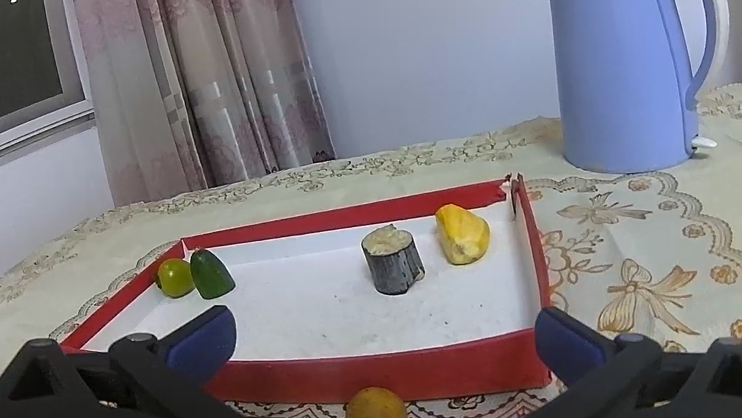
- 3D distance between the blue kettle at (628,85) and the yellow fruit at (464,234): 22.5 centimeters
- nearest pick (the yellow fruit at (464,234), the blue kettle): the yellow fruit
- the yellow fruit at (464,234) measured width: 3.8 centimeters
